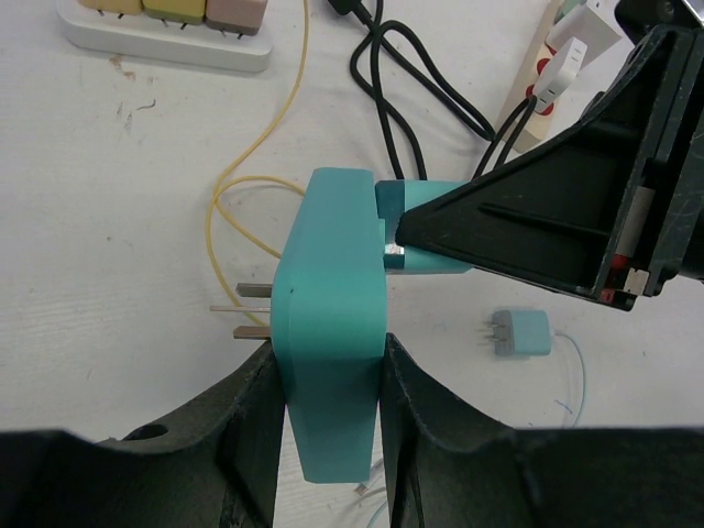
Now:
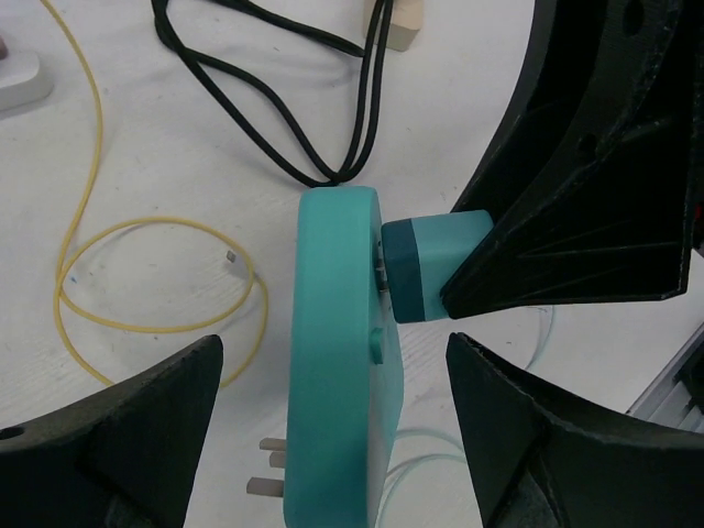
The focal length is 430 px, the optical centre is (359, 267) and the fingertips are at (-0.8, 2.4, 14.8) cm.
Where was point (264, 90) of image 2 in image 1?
[407, 132]
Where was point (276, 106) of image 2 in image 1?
[413, 147]
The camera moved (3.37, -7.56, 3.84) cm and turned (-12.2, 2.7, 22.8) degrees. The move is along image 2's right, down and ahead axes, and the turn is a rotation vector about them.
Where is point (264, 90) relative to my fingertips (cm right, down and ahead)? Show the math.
Match in image 1: (407, 132)
Lens distortion: small
Without the rotation = (407, 132) rotated by (12.2, -2.7, -22.8) degrees = (310, 20)
Disparity in y = 20 - 90 = -70 px
Pixels from centre = 20 - 267 = -247 px
Depth = (focal length * move down - pixels from centre * move ahead) / disparity = (430 * (-7.56) - (-247) * 3.84) / (-70) = (-3250.8 - (-948.48)) / (-70) = -2302.32 / (-70) = 32.9 cm
Right of the camera = (x - centre x) * depth / focal length = (264 - 359) * 32.9 / 430 = -7.3 cm
Down from the camera = (y - centre y) * depth / focal length = (90 - 267) * 32.9 / 430 = -13.5 cm
From the fingertips = (right, down, depth) - fingertips = (-7.3, -13.5, 32.9) - (-0.8, 2.4, 14.8) = (-6.5, -15.9, 18.1) cm
Would the fingertips close on that exact spot? no
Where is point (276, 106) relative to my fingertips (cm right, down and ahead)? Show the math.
Match in image 1: (413, 147)
Lens distortion: small
Without the rotation = (413, 147) rotated by (12.2, -2.7, -22.8) degrees = (323, 34)
Disparity in y = 34 - 106 = -72 px
Pixels from centre = 34 - 267 = -233 px
Depth = (focal length * move down - pixels from centre * move ahead) / disparity = (430 * (-7.56) - (-233) * 3.84) / (-72) = (-3250.8 - (-894.72)) / (-72) = -2356.08 / (-72) = 32.7 cm
Right of the camera = (x - centre x) * depth / focal length = (276 - 359) * 32.7 / 430 = -6.3 cm
Down from the camera = (y - centre y) * depth / focal length = (106 - 267) * 32.7 / 430 = -12.2 cm
From the fingertips = (right, down, depth) - fingertips = (-6.3, -12.2, 32.7) - (-0.8, 2.4, 14.8) = (-5.5, -14.6, 17.9) cm
Would the fingertips close on that exact spot? no
